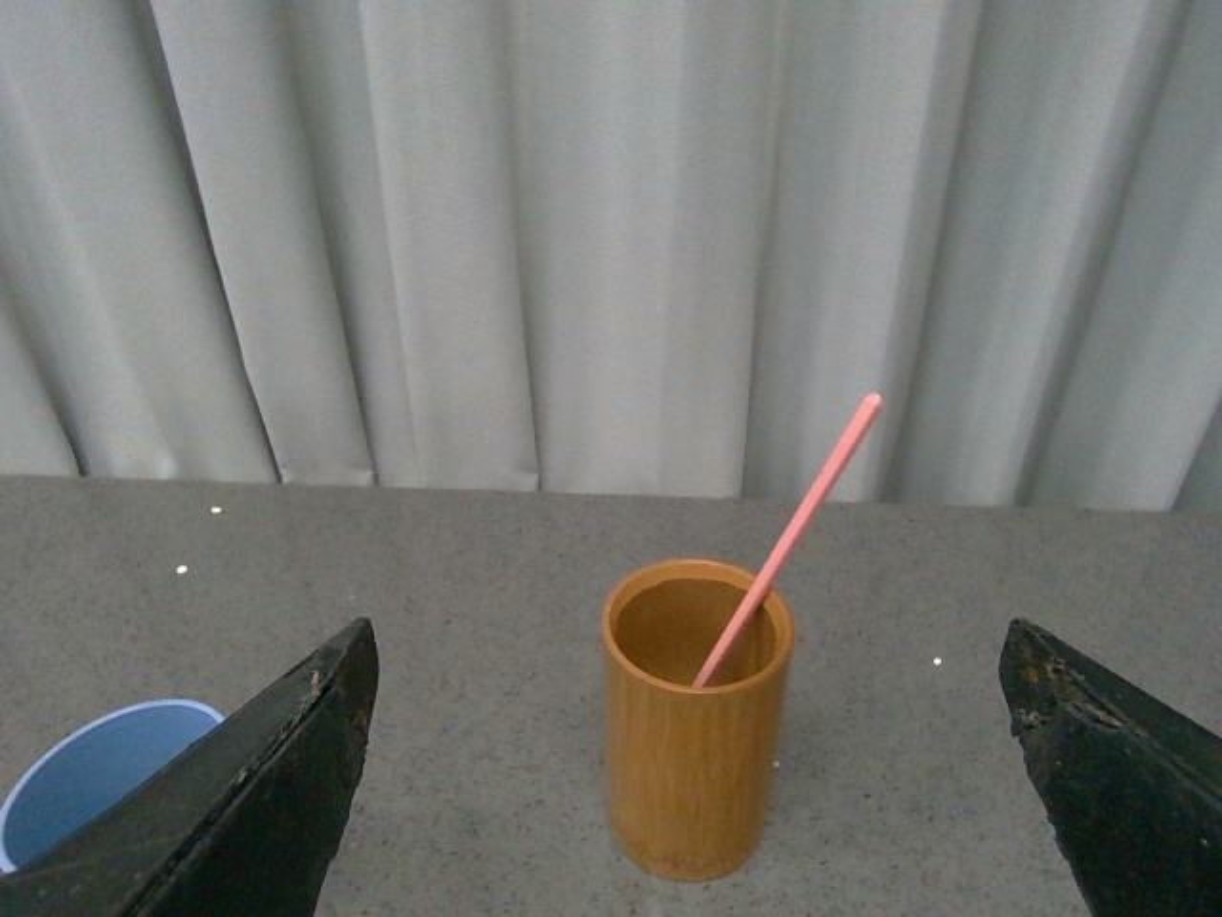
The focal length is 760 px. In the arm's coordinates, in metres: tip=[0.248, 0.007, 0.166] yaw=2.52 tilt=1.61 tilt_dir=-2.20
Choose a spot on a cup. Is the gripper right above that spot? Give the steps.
Cup: pixel (690, 749)
Where the gripper would land: below the image
Gap right in the image ≈ 0.019 m
Gap up in the image ≈ 0.139 m
Image right, in the arm's axes = (cos(yaw), sin(yaw)) = (cos(2.52), sin(2.52)) = (-0.813, 0.582)
Image up, in the arm's axes = (-sin(yaw), cos(yaw)) = (-0.582, -0.813)
Move = gap right · image right + gap up · image up = 0.019 · (-0.813, 0.582) + 0.139 · (-0.582, -0.813) = (-0.096, -0.102) m
Goal = tip + move = (0.248, 0.007) + (-0.096, -0.102) = (0.152, -0.095) m
Distance to move = √((-0.096)² + (-0.102)²) = 0.140 m
Lined up (within 0.02 m)? 0.140 ≥ 0.02, so no
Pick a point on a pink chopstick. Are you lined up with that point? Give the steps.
Pink chopstick: pixel (871, 405)
Where the gripper would land: below the image
Gap right in the image ≈ 0.094 m
Gap up in the image ≈ 0.203 m
Image right, in the arm's axes = (cos(yaw), sin(yaw)) = (cos(2.52), sin(2.52)) = (-0.813, 0.582)
Image up, in the arm's axes = (-sin(yaw), cos(yaw)) = (-0.582, -0.813)
Move = gap right · image right + gap up · image up = 0.094 · (-0.813, 0.582) + 0.203 · (-0.582, -0.813) = (-0.195, -0.110) m
Goal = tip + move = (0.248, 0.007) + (-0.195, -0.110) = (0.053, -0.103) m
Distance to move = √((-0.195)² + (-0.110)²) = 0.224 m
Lined up (within 0.02 m)? 0.224 ≥ 0.02, so no
